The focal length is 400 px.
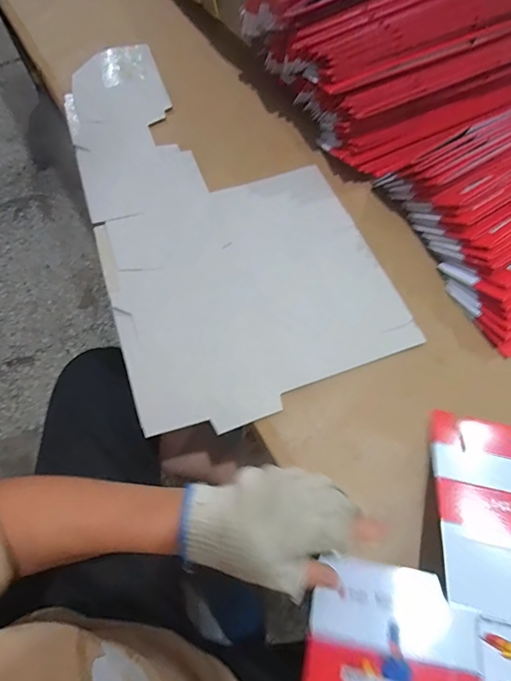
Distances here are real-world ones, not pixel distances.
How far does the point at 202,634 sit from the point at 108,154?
715 mm

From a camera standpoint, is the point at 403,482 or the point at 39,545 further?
the point at 403,482

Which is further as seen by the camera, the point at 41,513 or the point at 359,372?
the point at 359,372

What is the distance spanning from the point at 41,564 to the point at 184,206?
49.0 centimetres

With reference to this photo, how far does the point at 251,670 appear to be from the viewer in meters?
0.461

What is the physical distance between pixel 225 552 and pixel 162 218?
0.475 metres

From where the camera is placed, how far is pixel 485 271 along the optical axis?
0.506 metres

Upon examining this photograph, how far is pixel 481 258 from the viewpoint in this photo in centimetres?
50.4

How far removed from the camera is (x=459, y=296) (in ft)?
1.732

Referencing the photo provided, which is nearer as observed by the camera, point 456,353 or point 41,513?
point 41,513

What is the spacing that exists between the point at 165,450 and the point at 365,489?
0.326 meters

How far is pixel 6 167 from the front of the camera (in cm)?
152.4

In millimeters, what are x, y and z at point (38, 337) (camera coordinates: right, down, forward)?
(-691, -9, 1265)

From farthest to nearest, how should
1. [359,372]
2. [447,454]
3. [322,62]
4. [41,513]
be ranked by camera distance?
[322,62] > [359,372] > [447,454] > [41,513]

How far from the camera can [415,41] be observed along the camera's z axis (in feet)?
1.893

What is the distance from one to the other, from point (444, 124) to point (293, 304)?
382mm

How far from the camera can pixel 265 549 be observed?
0.313 metres

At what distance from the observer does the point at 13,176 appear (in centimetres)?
152.2

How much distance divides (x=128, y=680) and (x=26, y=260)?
1404 mm

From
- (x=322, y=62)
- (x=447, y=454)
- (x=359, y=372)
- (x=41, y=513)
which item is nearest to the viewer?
(x=41, y=513)

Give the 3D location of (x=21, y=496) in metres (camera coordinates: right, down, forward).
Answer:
(-0.192, 0.128, 0.327)

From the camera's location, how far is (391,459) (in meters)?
0.459

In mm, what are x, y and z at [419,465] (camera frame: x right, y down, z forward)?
(185, 142, 450)
